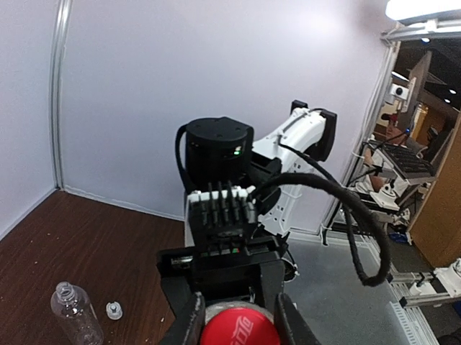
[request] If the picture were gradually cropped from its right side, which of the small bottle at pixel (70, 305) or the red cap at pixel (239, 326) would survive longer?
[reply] the small bottle
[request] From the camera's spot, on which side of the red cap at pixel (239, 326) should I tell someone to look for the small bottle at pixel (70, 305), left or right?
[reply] left
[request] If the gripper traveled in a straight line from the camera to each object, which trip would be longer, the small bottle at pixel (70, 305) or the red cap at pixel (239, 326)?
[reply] the small bottle
